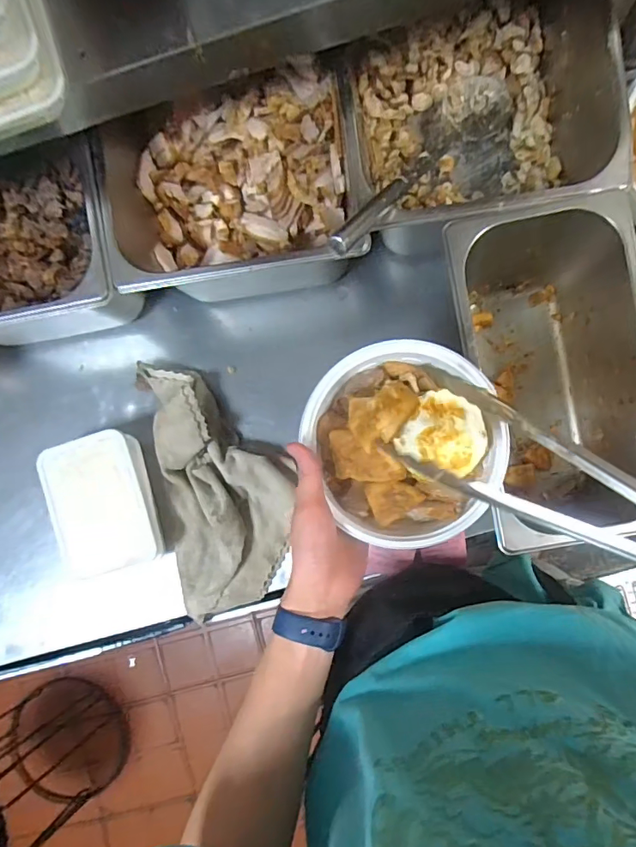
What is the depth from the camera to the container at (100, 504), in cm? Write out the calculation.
Edges: (84, 436), (119, 570)
Real span across the line of sight ≈ 17.1 cm
Span in the image = √((119 - 84)² + (570 - 436)²) = 138 px
Focal length ≈ 490 px
Depth = focal length × real span / span in the image = 490 × 17.1 / 138 = 60.7 cm
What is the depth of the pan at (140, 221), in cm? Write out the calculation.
Edges: (100, 203), (360, 164)
Real span across the line of sight ≈ 29.5 cm
Span in the image = √((360 - 100)² + (203 - 164)²) = 263 px
Depth = focal length × real span / span in the image = 490 × 29.5 / 263 = 55.0 cm
